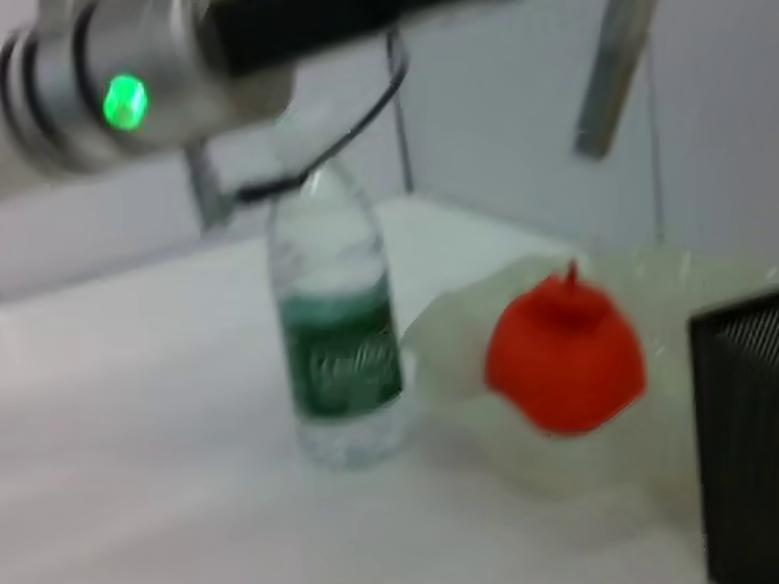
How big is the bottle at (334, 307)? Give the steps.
Actual size ≈ 15.4 cm
Edges: (312, 174), (362, 467)
Size in the image = √((362 - 312)² + (467 - 174)²) = 297 px
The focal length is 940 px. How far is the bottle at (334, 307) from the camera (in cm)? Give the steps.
Distance from the camera = focal length · actual size / size in the image = 940 · 15.4 / 297 = 48.7 cm
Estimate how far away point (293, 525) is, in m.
0.45
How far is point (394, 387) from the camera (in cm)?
49.5
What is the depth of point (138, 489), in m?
0.51
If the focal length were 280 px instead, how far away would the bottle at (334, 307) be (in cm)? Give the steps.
Distance from the camera = focal length · actual size / size in the image = 280 · 15.4 / 297 = 14.5 cm
